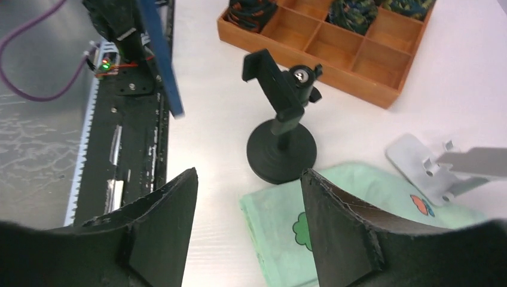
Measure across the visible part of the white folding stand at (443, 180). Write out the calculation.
Real span ≈ 9.5 cm
Edges: (440, 205), (449, 141)
Span in the image = √((449 - 440)² + (205 - 141)²) = 65 px
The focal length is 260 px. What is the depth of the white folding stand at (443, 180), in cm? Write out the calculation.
Distance = focal length · real span / span in the image = 260 · 9.5 / 65 = 38.0 cm
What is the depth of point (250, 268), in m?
0.36
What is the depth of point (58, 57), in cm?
50.5
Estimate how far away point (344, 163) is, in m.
0.41
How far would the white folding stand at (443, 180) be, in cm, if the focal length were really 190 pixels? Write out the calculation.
Distance = focal length · real span / span in the image = 190 · 9.5 / 65 = 27.8 cm
